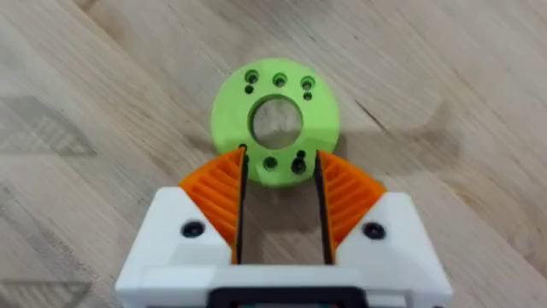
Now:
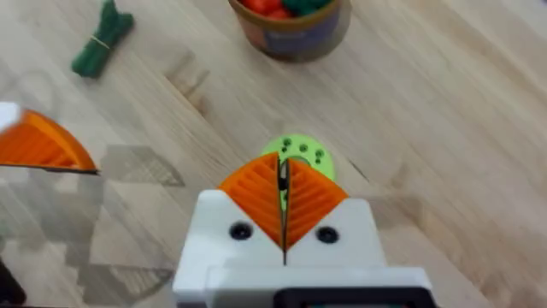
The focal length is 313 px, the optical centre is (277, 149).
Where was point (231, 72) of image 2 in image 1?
out of view
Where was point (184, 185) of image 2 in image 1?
[95, 153]
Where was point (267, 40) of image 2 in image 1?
out of view
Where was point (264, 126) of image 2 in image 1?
[216, 51]
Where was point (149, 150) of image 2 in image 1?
[34, 100]
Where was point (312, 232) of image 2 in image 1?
on the gripper
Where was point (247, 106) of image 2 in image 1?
[186, 20]
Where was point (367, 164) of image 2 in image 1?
[385, 106]
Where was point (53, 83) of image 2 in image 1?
out of view
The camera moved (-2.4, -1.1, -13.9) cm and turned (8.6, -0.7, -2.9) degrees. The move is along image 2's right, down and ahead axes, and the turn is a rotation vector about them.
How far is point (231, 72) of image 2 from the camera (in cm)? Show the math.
In image 1: out of view, so can't triangulate
Depth: about 39.7 cm
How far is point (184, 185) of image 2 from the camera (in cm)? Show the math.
In image 1: (95, 153)
Lens distortion: small
Without the rotation = (95, 153) rotated by (-8.6, 0.7, 2.9) degrees = (97, 191)
Shift in x = 97 - 184 = -87 px
Pixels from centre = 97 - 277 = -180 px
Depth = (focal length * move right - pixels from centre * move ahead) / shift = (313 * (-2.4) - (-180) * (-13.9)) / (-87) = (-751.2 - 2502) / (-87) = -3253.2 / (-87) = 37.4 cm
